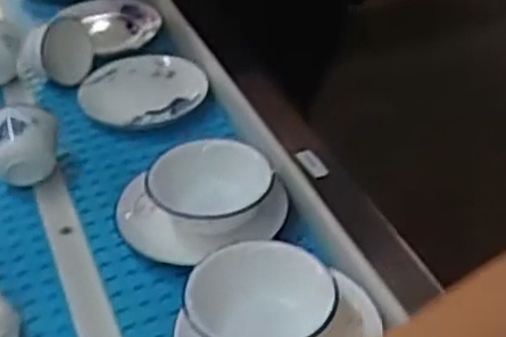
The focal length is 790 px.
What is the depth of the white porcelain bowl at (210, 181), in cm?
70.6
